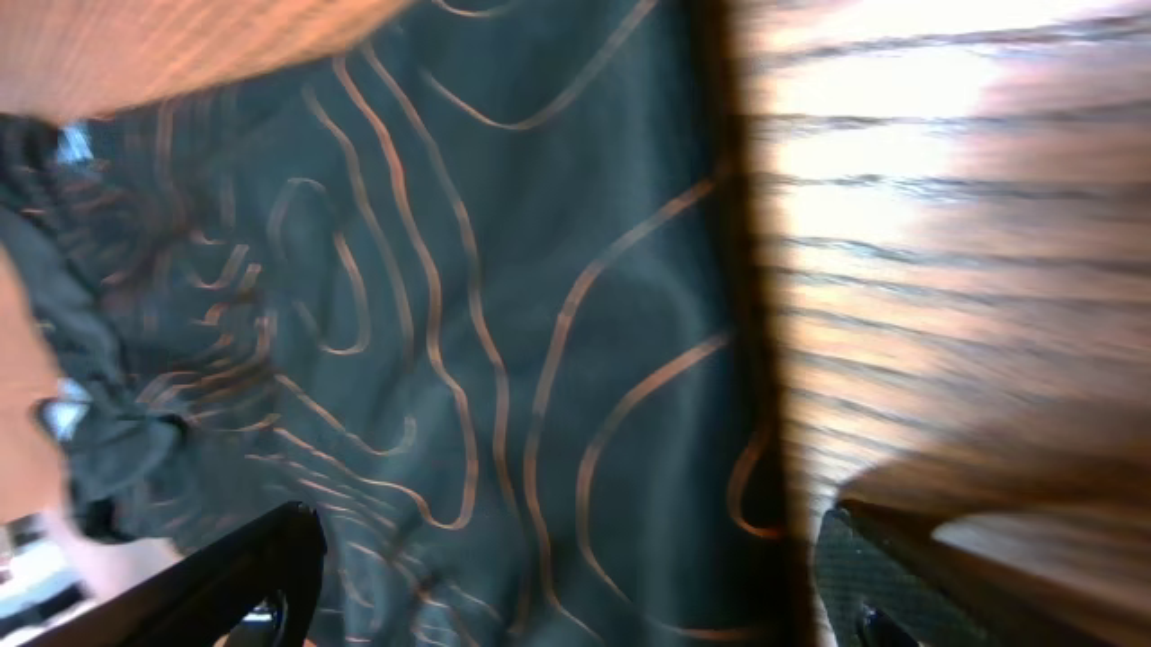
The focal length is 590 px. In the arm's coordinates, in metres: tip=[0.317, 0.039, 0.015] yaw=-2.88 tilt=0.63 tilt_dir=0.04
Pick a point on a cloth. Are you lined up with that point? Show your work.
Cloth: pixel (369, 261)
Going straight down, the gripper lands at: (624, 486)
Error right in the image ≈ -0.079 m
Error up in the image ≈ 0.033 m
Image right, in the arm's axes = (cos(yaw), sin(yaw)) = (cos(-2.88), sin(-2.88)) = (-0.966, -0.259)
Image up, in the arm's axes = (-sin(yaw), cos(yaw)) = (0.259, -0.966)
Move = error right · image right + error up · image up = -0.079 · (-0.966, -0.259) + 0.033 · (0.259, -0.966) = (0.085, -0.011) m
Target = tip + move = (0.317, 0.039) + (0.085, -0.011) = (0.402, 0.028) m
Distance to move = √(0.085² + (-0.011)²) = 0.086 m
Lined up (within 0.02 m)? 0.086 ≥ 0.02, so no
